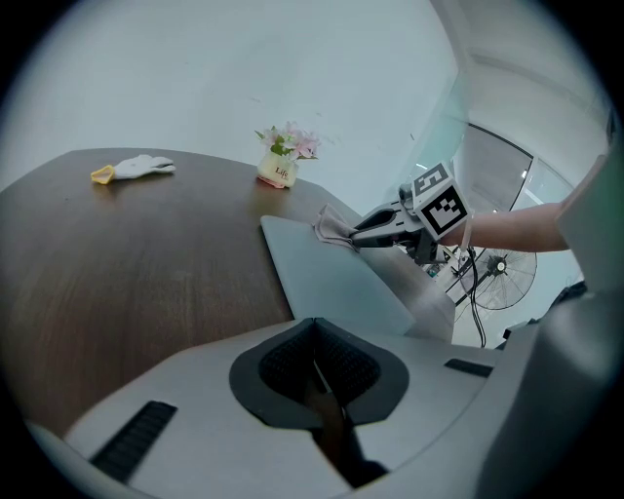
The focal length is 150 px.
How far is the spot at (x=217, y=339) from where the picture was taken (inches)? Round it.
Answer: 3
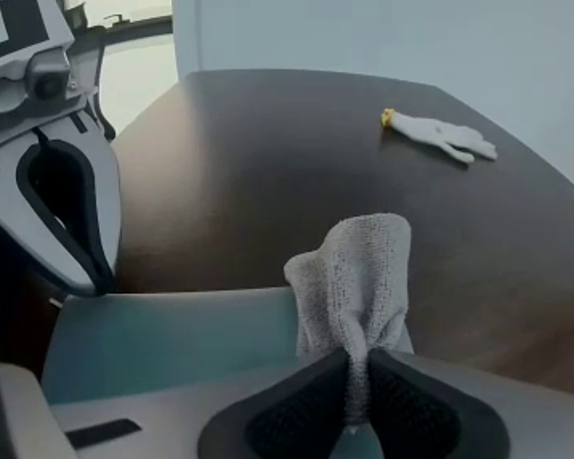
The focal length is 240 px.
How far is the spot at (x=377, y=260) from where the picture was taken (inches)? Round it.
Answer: 5
